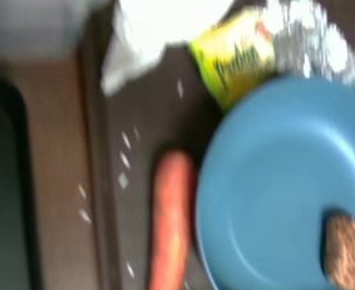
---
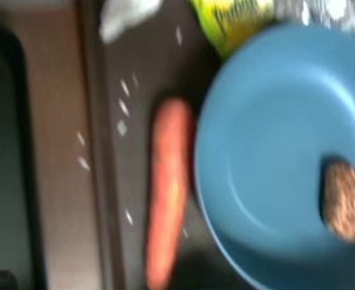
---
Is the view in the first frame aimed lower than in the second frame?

No.

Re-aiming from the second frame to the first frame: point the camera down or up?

Up.

